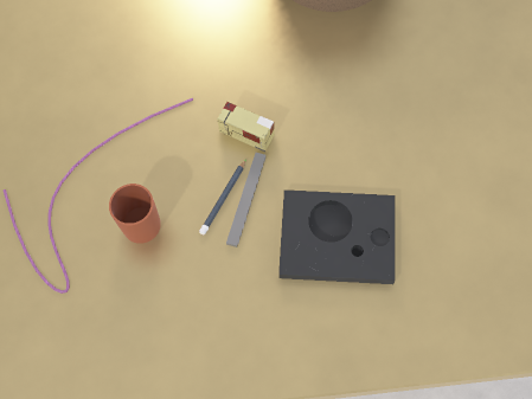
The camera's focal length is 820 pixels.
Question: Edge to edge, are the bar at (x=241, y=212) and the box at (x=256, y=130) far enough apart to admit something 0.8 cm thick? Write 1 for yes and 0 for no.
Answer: 0

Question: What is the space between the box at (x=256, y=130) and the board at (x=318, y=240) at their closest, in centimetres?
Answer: ~5.4 cm.

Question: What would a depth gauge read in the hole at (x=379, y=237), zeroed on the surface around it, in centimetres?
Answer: ~0.5 cm.

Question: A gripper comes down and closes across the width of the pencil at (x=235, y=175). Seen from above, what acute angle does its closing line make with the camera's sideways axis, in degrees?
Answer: ~33°.

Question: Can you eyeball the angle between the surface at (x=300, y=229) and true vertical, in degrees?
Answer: ~90°.

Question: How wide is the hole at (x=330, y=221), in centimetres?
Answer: ~4.6 cm.

